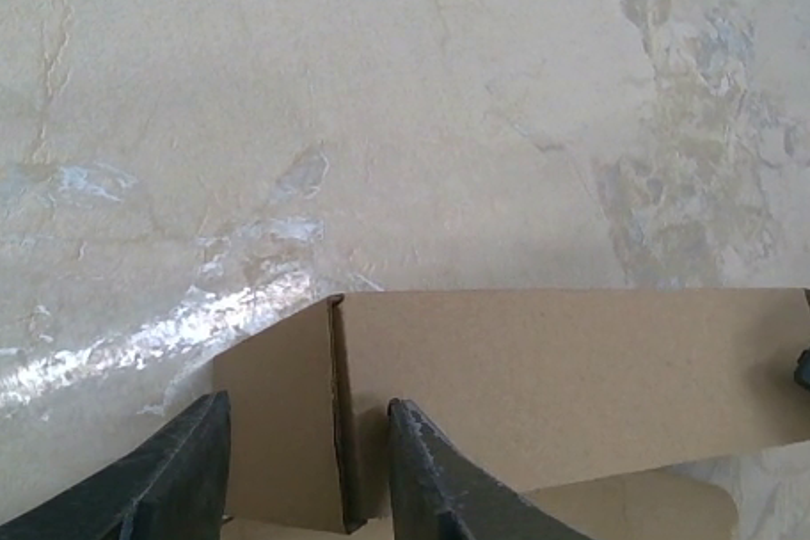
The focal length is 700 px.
- can u tell if the box located at (572, 391) is left or right of gripper
= right
- Looking down the gripper's axis, how far ahead of the tips is the box located at (572, 391) in inches? Number only.
= 0.7
